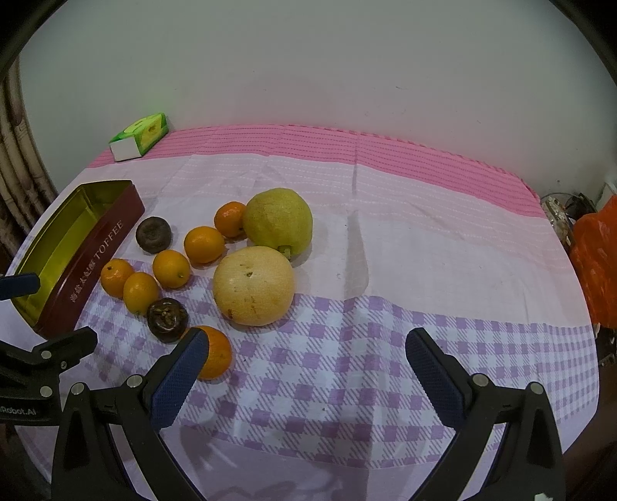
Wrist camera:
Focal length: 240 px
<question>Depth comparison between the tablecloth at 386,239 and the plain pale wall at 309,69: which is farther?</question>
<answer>the plain pale wall</answer>
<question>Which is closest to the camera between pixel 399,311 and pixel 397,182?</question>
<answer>pixel 399,311</answer>
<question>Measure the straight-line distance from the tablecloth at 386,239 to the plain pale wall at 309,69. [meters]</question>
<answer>0.370 meters</answer>
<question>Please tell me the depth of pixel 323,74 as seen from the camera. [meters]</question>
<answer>0.354 meters</answer>
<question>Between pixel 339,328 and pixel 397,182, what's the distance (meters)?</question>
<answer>0.252 meters</answer>
